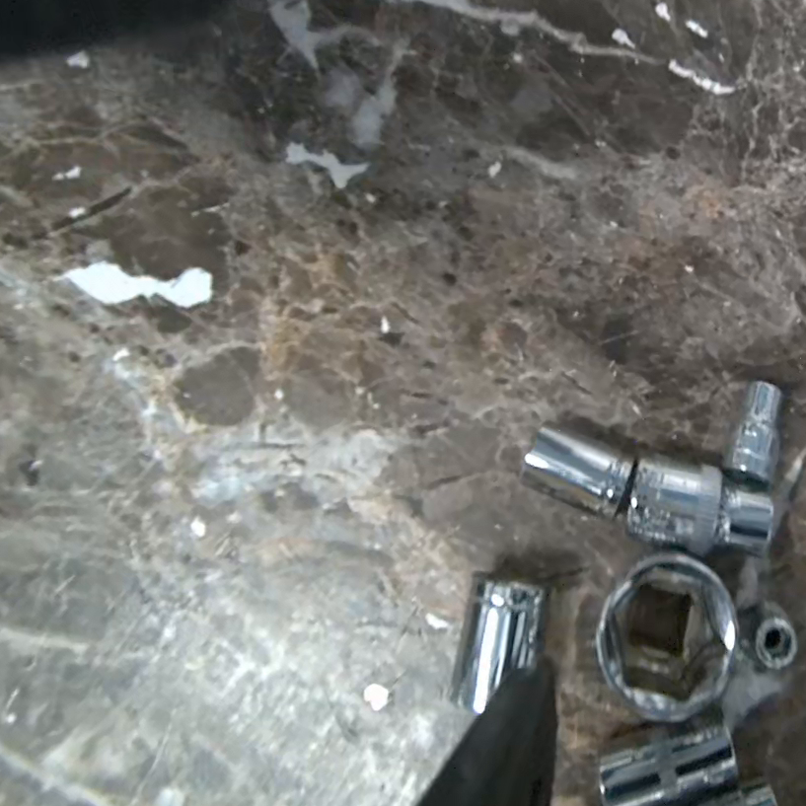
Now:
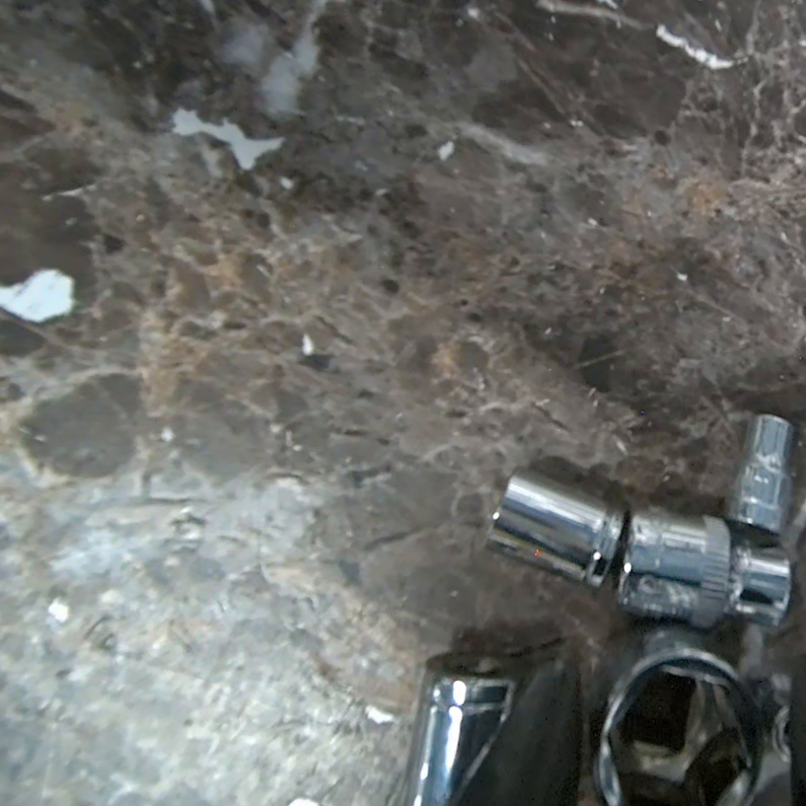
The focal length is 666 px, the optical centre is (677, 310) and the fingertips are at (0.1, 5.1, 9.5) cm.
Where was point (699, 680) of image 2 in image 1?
[693, 589]
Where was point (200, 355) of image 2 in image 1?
[304, 333]
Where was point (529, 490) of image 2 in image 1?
[554, 438]
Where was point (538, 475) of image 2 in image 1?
[564, 428]
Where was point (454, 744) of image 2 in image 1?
[493, 634]
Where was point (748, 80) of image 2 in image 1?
[747, 102]
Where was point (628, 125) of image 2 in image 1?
[644, 144]
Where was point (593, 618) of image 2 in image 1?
[611, 551]
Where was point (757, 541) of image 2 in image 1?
[746, 485]
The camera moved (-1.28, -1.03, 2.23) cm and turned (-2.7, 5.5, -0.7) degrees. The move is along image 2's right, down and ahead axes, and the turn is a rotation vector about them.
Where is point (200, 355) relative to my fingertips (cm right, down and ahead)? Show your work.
Match in image 1: (304, 333)
Lens distortion: small
Without the rotation = (304, 333) rotated by (2.7, -5.5, 0.7) degrees = (215, 297)
Shift in y = 297 - 355 = -58 px
Pixels from centre = 297 - 310 = -13 px
Depth = (focal length * move down - pixels from centre * move ahead) / shift = (666 * (-1.03) - (-13) * 2.23) / (-58) = (-685.98 - (-28.99)) / (-58) = -656.99 / (-58) = 11.3 cm
Right of the camera = (x - centre x) * depth / focal length = (200 - 677) * 11.3 / 666 = -8.1 cm
Down from the camera = (y - centre y) * depth / focal length = (355 - 310) * 11.3 / 666 = 0.8 cm
From the fingertips = (right, down, depth) - fingertips = (-8.1, 0.8, 11.3) - (0.1, 5.1, 9.5) = (-8.2, -4.3, 1.8) cm
Between the fingers? no
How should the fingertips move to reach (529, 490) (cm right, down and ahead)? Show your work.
Match in image 1: (554, 438)
Lens distortion: small
Without the rotation = (554, 438) rotated by (2.7, -5.5, 0.7) degrees = (486, 406)
Shift in y = 406 - 490 = -84 px
Pixels from centre = 406 - 310 = 96 px
Depth = (focal length * move down - pixels from centre * move ahead) / shift = (666 * (-1.03) - 96 * 2.23) / (-84) = (-685.98 - 214.08) / (-84) = -900.06 / (-84) = 10.7 cm
Right of the camera ~ -2.4 cm
Down from the camera ~ 2.7 cm
From the fingertips = (right, down, depth) - fingertips = (-2.4, 2.7, 10.7) - (0.1, 5.1, 9.5) = (-2.5, -2.4, 1.2) cm
Between the fingers? no
